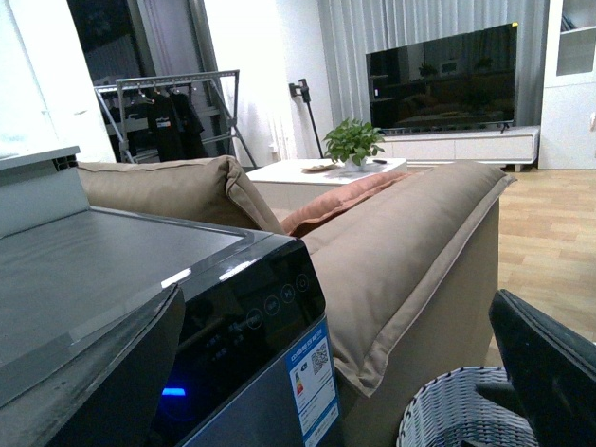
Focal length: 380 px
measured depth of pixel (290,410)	37.2cm.
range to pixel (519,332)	8.7cm.
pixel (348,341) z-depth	49.8cm.
